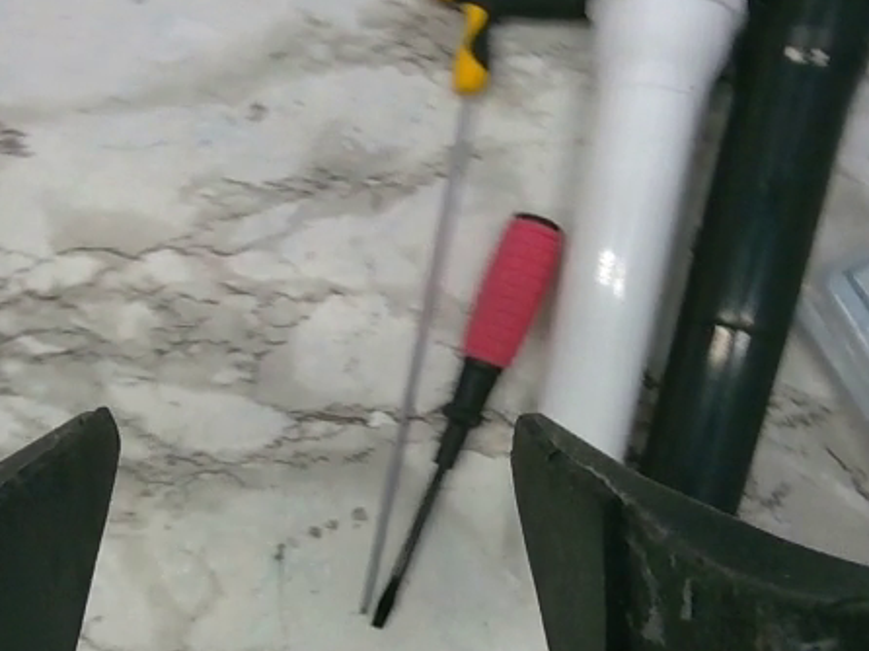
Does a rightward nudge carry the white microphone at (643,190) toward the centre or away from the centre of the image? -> away from the centre
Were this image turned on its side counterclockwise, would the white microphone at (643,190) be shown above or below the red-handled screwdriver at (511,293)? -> above
